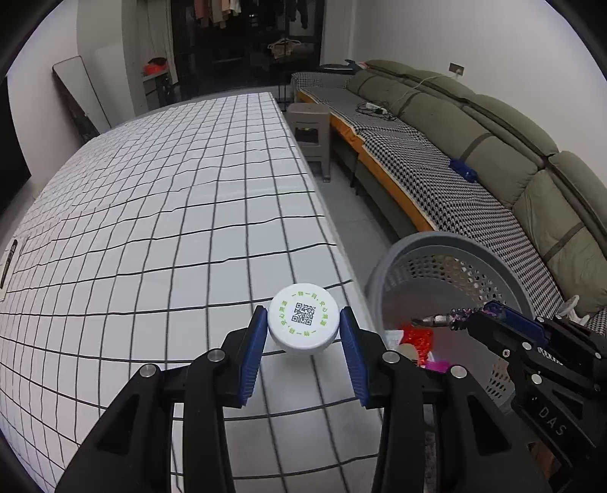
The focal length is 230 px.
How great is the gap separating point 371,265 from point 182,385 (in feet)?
3.741

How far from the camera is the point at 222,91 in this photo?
2.737 meters

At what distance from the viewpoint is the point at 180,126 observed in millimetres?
477

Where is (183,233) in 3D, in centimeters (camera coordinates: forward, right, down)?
(23.5, -13.4, -2.3)

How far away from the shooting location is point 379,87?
1725 mm

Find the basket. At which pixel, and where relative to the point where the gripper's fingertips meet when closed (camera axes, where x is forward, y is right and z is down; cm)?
[448, 243], offset (15.7, 20.7, -5.0)

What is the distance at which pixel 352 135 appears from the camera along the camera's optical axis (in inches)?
48.90

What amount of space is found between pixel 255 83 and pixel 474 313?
12.430 feet

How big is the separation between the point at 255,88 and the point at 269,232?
3645 millimetres

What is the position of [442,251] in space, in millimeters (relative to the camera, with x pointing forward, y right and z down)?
(297, 202, -4)

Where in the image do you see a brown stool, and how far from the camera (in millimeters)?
(309, 129), 1395 millimeters

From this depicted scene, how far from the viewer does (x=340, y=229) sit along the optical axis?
1308 mm

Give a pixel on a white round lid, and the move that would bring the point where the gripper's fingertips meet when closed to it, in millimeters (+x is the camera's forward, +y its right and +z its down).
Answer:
[304, 321], offset (-18, 0, -1)

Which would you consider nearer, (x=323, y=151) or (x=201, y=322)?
(x=201, y=322)

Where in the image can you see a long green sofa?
[493, 144]

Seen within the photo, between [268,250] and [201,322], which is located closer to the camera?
[201,322]

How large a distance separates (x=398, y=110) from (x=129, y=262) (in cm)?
200.2

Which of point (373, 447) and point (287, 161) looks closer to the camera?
point (373, 447)

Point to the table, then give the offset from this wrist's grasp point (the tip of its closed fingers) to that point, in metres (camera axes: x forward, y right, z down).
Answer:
[171, 190], offset (0.159, -0.192, -0.127)

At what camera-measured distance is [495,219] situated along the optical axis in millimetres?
761

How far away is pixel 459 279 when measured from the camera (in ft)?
1.038

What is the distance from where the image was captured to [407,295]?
35.9 cm
